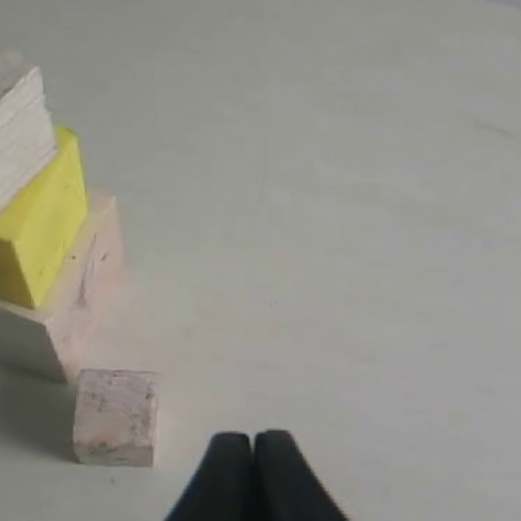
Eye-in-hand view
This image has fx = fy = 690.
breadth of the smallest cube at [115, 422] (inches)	1.5
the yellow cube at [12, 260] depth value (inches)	11.3
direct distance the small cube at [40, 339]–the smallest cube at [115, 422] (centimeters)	5.5
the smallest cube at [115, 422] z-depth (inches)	13.4
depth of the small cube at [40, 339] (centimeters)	34.0
